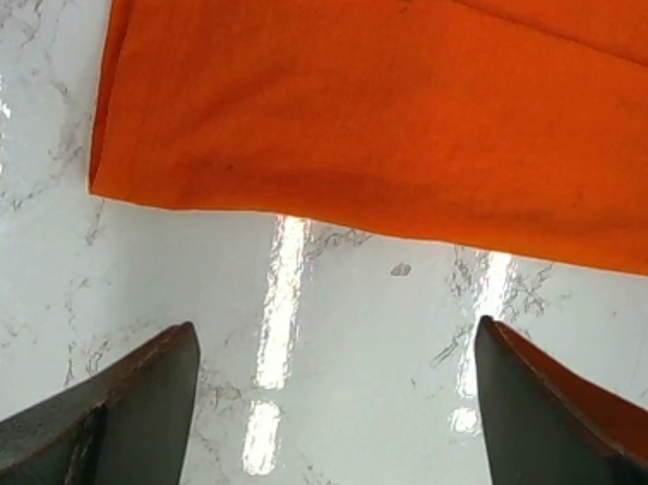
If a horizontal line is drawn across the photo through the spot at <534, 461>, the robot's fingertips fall above it.
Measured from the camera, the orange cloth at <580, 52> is 33.7 centimeters away.
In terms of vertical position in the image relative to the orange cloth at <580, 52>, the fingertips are further down.
